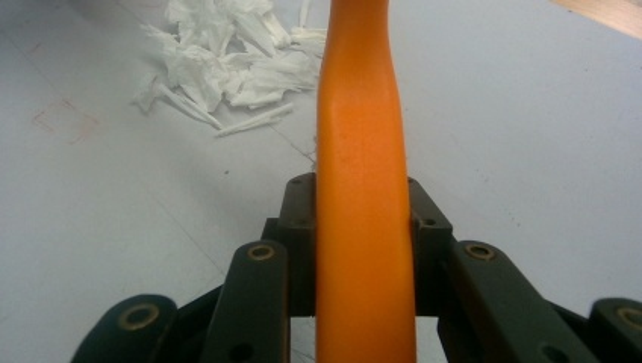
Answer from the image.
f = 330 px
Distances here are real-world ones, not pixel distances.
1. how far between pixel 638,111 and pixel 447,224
They're about 0.286 metres apart.
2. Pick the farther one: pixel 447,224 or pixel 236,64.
Looks like pixel 236,64.
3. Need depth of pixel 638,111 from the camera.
Roughly 0.254 metres from the viewpoint.
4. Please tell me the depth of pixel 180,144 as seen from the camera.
Roughly 0.233 metres.
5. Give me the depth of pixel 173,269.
I'd estimate 0.192 metres.
